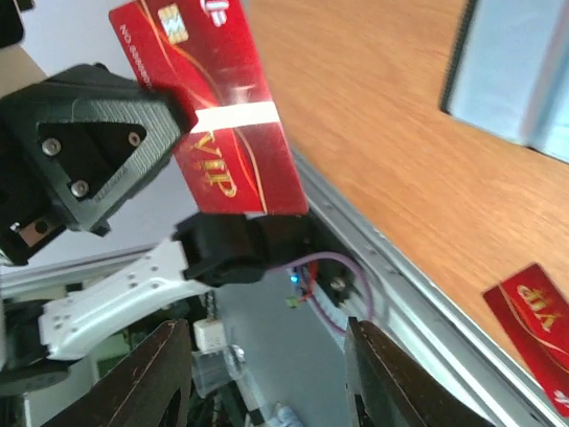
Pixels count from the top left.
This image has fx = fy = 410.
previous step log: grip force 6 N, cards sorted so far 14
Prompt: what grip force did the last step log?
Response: The last step logged a grip force of 6 N.

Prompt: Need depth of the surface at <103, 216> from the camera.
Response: The depth is 7.1 inches.

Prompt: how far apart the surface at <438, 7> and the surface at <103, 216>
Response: That's roughly 10.3 inches.

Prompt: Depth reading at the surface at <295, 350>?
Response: The surface at <295, 350> sits about 23.9 inches away.

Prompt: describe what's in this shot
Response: A robot gripper is holding a red and gold VIP card near the edge of a wooden table, with a similar card lying on the table and cables and metal framing below.

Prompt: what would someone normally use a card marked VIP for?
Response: It's normally used as a membership card to get member perks or discounts.

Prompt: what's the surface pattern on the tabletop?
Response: It has a light brown wood grain pattern.

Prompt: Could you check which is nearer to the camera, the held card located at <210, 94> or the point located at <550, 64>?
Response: The held card, I think.

